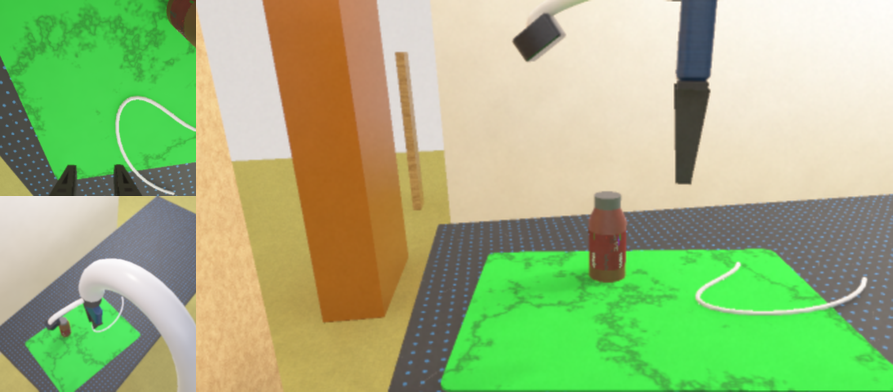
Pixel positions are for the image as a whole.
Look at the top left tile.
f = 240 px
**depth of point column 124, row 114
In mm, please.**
Point column 124, row 114 sits about 302 millimetres away.

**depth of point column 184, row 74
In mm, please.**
Point column 184, row 74 sits about 274 millimetres away.

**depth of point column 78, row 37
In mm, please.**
Point column 78, row 37 sits about 254 millimetres away.

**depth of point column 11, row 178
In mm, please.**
Point column 11, row 178 sits about 1346 millimetres away.

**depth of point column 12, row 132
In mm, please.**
Point column 12, row 132 sits about 319 millimetres away.

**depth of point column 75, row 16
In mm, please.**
Point column 75, row 16 sits about 244 millimetres away.

